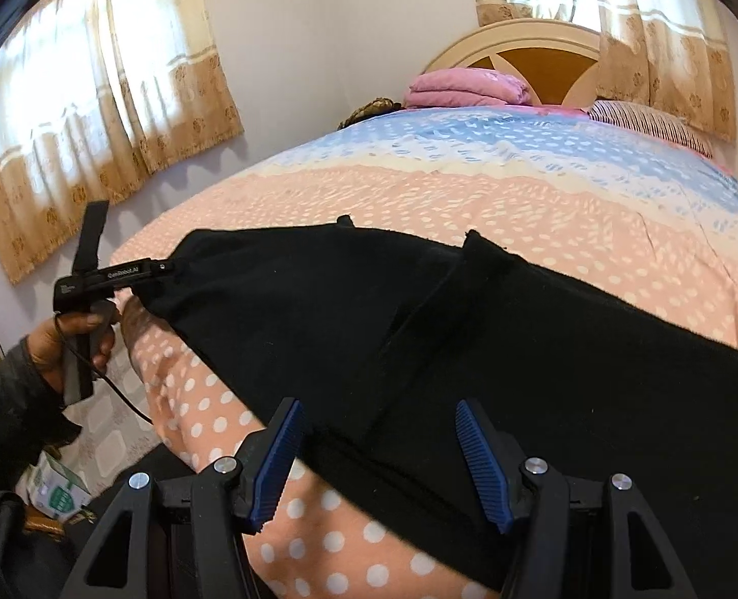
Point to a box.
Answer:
[59, 495]

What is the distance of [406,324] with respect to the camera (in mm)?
149

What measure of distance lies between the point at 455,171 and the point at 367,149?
27.6 centimetres

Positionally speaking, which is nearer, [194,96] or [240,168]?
[194,96]

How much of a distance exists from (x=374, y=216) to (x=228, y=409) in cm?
24.0

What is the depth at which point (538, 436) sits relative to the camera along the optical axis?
0.330 ft

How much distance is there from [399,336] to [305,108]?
218.2 centimetres

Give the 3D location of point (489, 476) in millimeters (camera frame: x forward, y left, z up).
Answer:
(72, -34, -49)

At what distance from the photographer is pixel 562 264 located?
183 millimetres

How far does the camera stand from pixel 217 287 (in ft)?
0.78

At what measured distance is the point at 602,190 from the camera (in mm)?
303

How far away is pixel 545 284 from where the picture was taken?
5.28 inches

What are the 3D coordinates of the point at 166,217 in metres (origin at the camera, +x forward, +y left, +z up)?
(0.637, 0.501, 0.211)

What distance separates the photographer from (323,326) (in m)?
0.18

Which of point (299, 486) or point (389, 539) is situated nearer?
point (389, 539)

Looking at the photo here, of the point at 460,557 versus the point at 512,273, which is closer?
the point at 460,557

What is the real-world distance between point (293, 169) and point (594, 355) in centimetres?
67.3

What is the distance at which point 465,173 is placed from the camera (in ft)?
1.30

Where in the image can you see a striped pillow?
(650,124)
